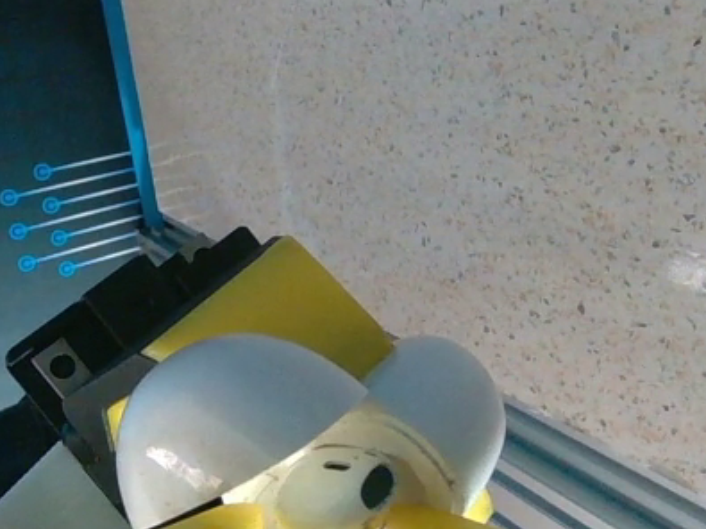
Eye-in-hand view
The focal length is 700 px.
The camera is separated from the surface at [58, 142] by 71.6 centimeters.
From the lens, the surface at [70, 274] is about 75.8 centimeters away.
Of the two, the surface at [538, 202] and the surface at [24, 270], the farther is the surface at [24, 270].
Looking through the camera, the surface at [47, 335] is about 16.5 centimeters away.
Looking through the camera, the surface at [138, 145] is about 75.9 centimeters away.
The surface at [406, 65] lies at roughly 35.6 centimeters from the camera.
